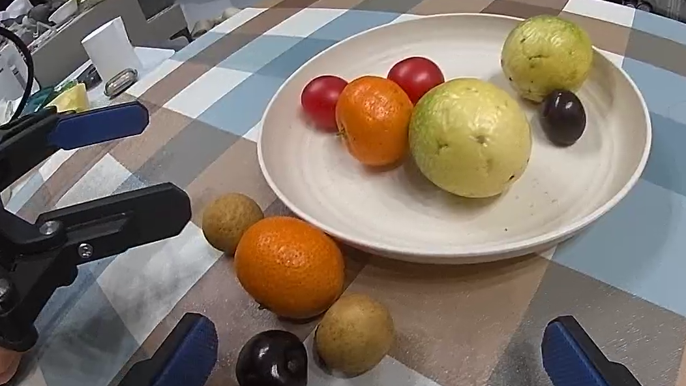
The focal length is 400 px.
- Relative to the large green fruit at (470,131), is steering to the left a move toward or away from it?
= away from
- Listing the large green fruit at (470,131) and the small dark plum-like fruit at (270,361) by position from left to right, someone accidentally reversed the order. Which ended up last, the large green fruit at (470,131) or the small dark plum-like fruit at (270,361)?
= the small dark plum-like fruit
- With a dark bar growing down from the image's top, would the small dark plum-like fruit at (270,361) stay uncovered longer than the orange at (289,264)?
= yes
